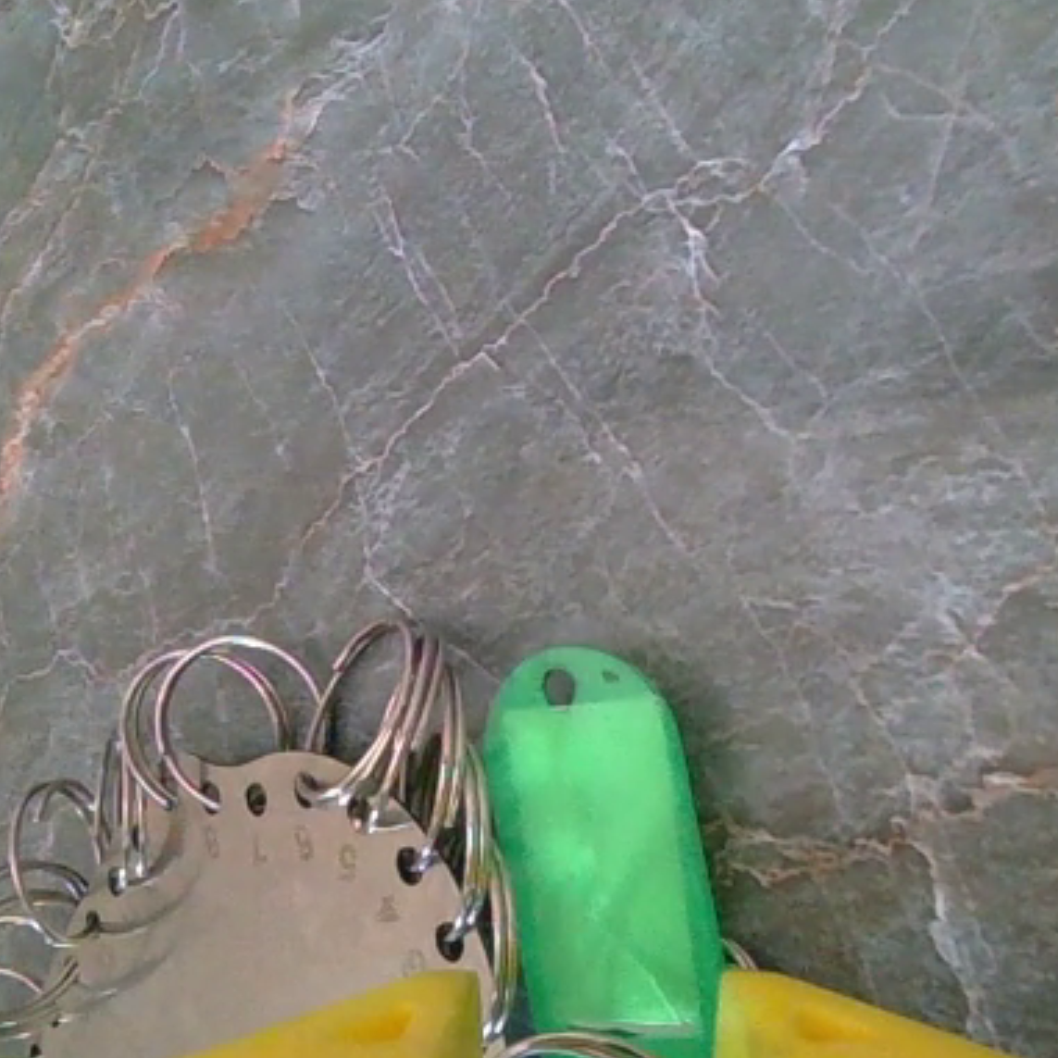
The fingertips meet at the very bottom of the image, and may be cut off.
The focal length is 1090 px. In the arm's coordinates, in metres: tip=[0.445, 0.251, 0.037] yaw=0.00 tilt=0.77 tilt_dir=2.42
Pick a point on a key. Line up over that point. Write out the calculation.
Key: at (590, 859)
Going straight down, the gripper lands at: (659, 994)
Error right in the picture ≈ -0.007 m
Error up in the picture ≈ 0.012 m
Picture right, in the arm's axes = (cos(yaw), sin(yaw)) = (cos(0.00), sin(0.00)) = (1.000, 0.000)
Picture up, in the arm's axes = (-sin(yaw), cos(yaw)) = (0.000, 1.000)
Move = error right · picture right + error up · picture up = -0.007 · (1.000, 0.000) + 0.012 · (0.000, 1.000) = (-0.007, 0.012) m
Target = tip + move = (0.445, 0.251) + (-0.007, 0.012) = (0.438, 0.263) m
Distance to move = √((-0.007)² + 0.012²) = 0.014 m
Lined up before moving (within 0.02 m)? 0.014 < 0.02, so yes
